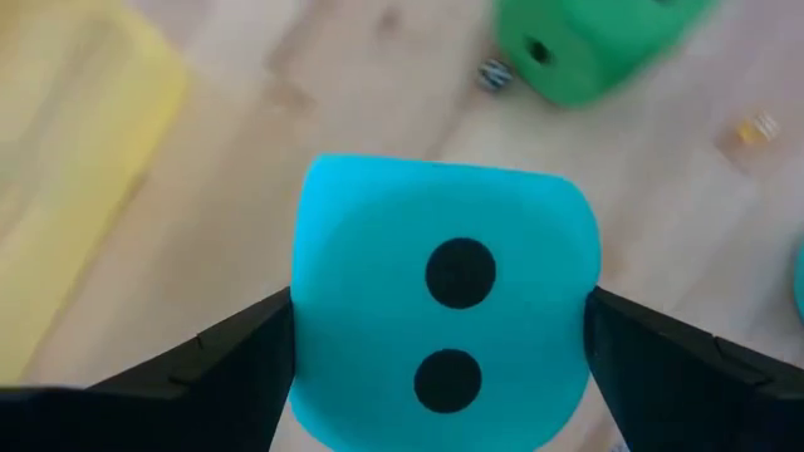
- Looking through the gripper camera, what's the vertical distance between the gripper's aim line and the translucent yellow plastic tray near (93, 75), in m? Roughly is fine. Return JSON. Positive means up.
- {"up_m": 0.06}
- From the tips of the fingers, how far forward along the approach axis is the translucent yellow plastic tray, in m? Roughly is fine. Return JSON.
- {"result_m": 0.16}
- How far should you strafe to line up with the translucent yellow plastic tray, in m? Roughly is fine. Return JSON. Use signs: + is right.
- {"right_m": -0.20}
